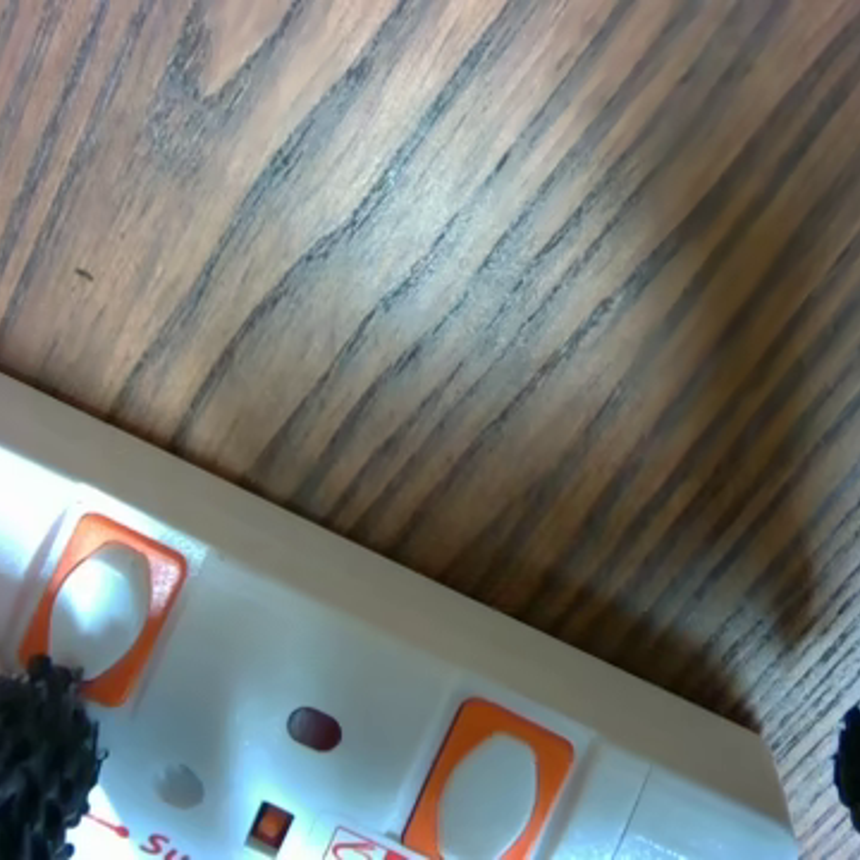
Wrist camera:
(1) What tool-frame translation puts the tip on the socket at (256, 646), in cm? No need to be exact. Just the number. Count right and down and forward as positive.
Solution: [-3, -1, 1]
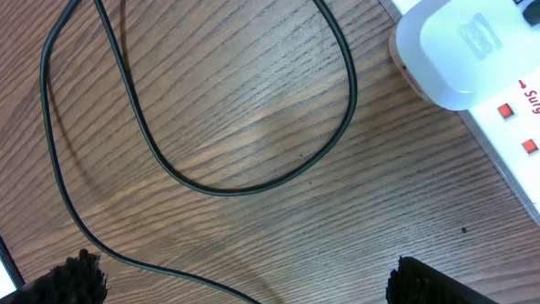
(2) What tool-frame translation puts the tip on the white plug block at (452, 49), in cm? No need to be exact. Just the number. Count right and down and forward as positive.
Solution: [8, -6, 5]
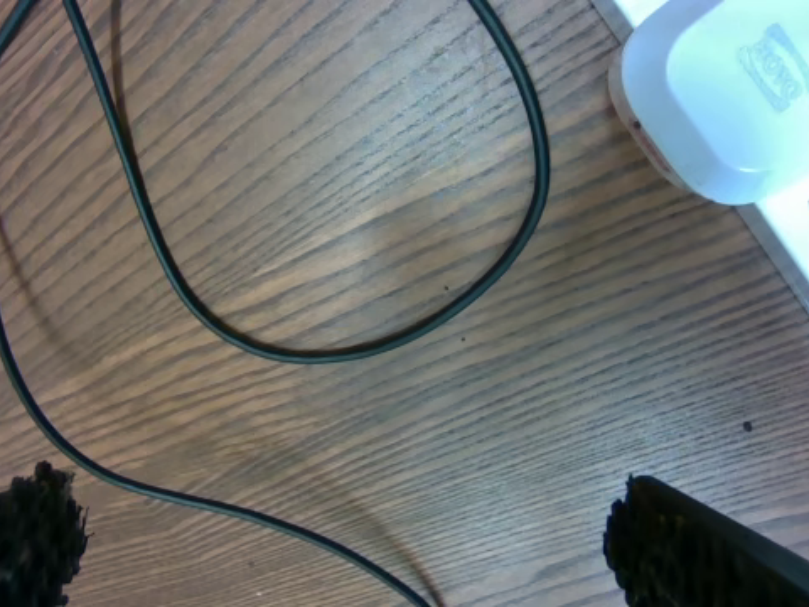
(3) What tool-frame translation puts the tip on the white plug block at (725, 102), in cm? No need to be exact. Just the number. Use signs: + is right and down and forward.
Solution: [8, -6, 5]
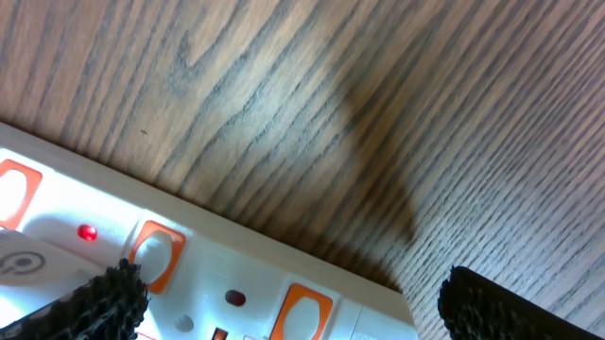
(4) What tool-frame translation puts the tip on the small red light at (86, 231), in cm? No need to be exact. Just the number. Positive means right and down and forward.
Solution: [-7, -1, 1]
